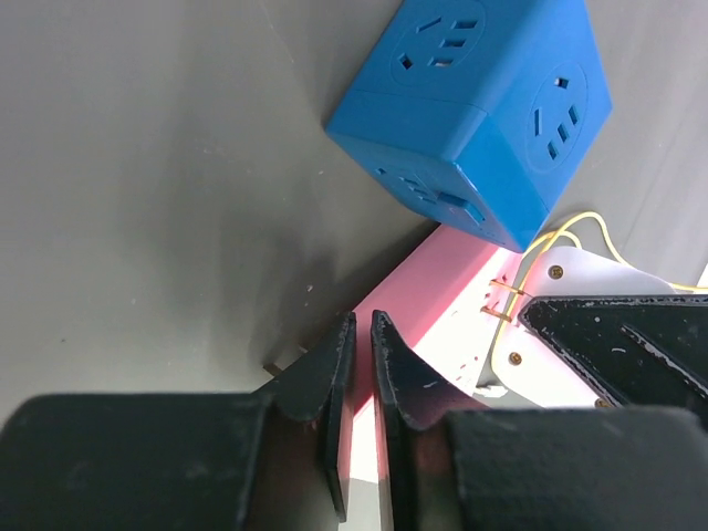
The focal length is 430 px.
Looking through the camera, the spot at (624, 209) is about 33.5 cm away.
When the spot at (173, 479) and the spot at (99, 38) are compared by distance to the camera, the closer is the spot at (173, 479).
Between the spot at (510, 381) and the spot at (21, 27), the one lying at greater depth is the spot at (510, 381).
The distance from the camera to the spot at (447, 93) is 11.2 cm.
